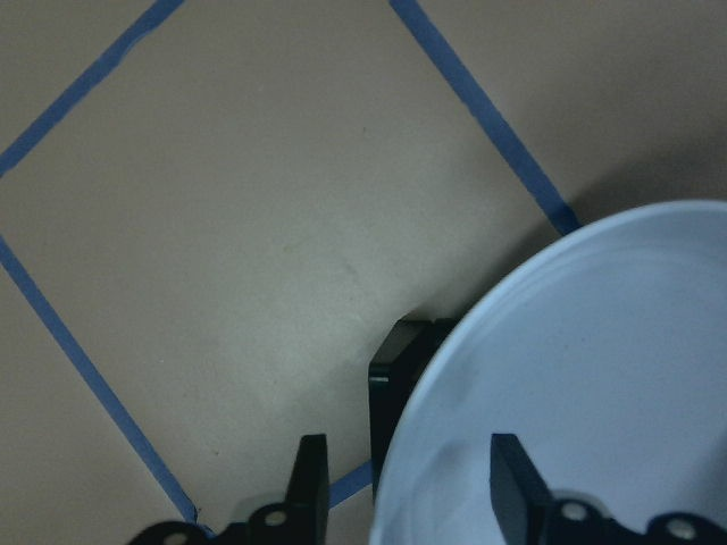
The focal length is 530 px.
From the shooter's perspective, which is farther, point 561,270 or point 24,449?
point 24,449

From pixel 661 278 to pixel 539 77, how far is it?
0.314 feet

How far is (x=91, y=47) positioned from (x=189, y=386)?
173 mm

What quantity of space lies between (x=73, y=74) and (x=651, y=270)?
277mm

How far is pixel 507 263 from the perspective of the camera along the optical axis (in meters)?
0.232

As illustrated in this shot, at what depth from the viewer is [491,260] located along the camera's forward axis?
233 mm

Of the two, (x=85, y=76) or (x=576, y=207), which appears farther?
(x=85, y=76)

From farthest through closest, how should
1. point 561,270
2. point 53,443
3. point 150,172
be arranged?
point 53,443, point 150,172, point 561,270

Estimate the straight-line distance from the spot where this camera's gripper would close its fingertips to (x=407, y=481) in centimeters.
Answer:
3.7

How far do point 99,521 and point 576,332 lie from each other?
26.5 cm

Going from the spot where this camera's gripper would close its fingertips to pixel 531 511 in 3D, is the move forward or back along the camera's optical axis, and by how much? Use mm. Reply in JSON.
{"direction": "back", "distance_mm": 44}

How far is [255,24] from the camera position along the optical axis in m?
0.239

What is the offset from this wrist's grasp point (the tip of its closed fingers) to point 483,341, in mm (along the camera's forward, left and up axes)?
(39, -32, 32)

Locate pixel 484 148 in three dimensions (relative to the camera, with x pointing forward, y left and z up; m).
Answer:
(0.228, -0.051, 0.055)

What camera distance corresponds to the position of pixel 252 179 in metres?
0.248

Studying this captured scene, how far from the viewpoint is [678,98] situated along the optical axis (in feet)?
0.697

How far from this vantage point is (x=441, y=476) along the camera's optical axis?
204 millimetres

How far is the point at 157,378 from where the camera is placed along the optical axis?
0.269 metres

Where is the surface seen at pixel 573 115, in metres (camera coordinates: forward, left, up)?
(0.220, -0.086, 0.067)

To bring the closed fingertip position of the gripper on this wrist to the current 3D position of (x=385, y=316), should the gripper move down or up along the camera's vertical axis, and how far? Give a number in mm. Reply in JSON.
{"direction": "up", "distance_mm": 38}

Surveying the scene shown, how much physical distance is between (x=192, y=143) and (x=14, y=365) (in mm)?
158

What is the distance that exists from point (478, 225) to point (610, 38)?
9.2 centimetres

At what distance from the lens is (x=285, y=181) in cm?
24.5

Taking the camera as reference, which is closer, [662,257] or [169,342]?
[662,257]

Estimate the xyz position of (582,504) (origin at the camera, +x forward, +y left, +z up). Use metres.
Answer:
(0.112, -0.046, -0.049)

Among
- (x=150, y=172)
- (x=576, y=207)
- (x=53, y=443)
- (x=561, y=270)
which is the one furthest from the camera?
(x=53, y=443)

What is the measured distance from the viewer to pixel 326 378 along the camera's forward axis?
0.253 m
